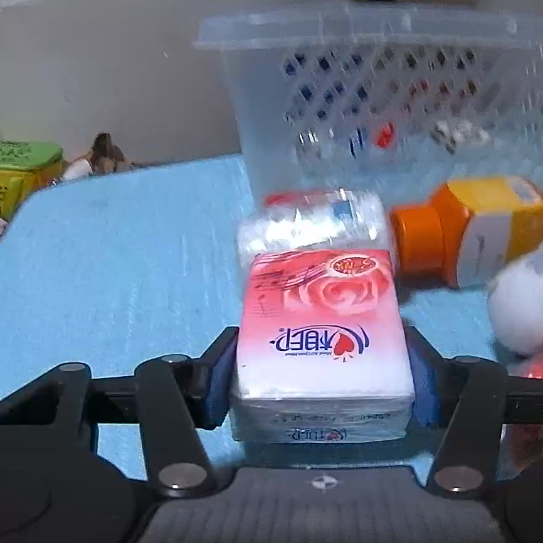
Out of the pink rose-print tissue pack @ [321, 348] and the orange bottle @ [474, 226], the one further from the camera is the orange bottle.
